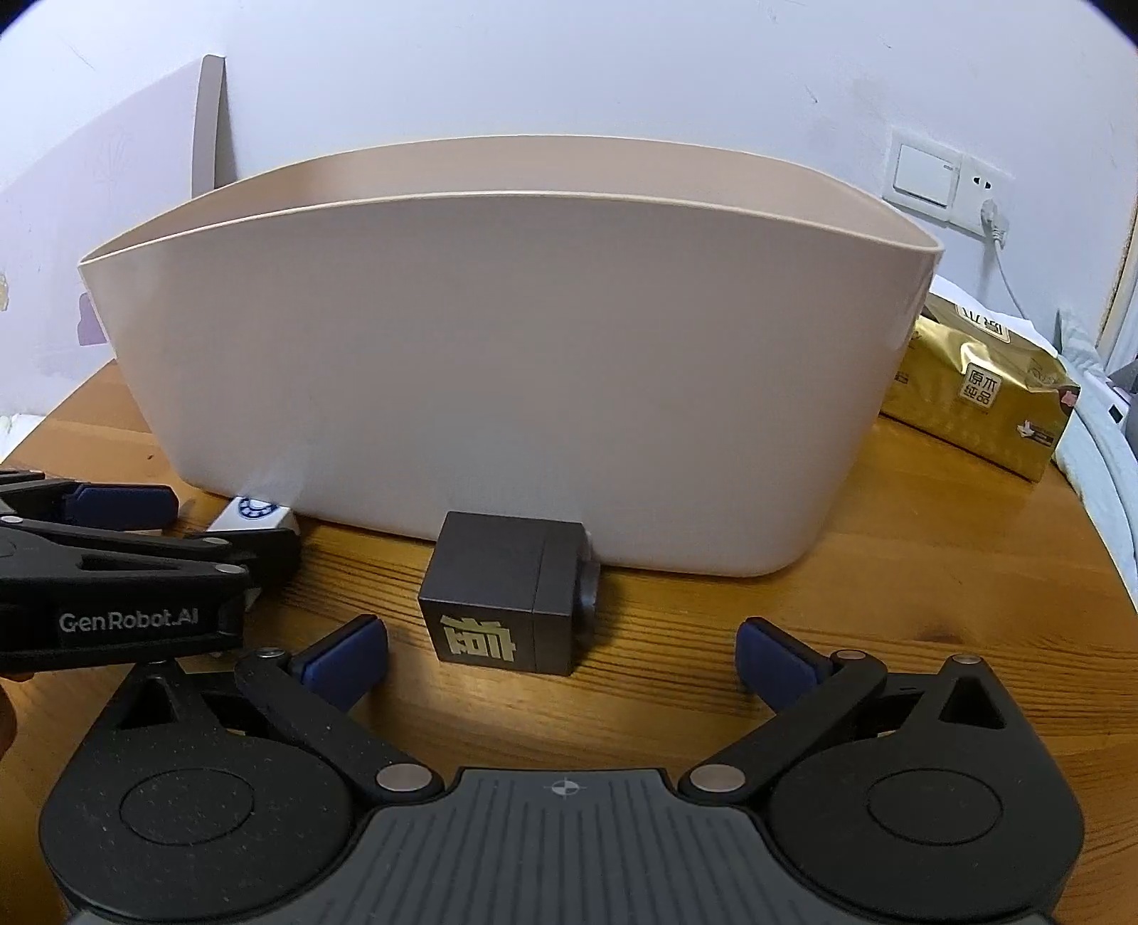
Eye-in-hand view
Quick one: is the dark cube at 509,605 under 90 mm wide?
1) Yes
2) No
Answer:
1) Yes
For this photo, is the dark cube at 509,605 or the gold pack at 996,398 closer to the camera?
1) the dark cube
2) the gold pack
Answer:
1) the dark cube
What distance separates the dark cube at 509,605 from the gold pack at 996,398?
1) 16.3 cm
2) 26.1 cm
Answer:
2) 26.1 cm
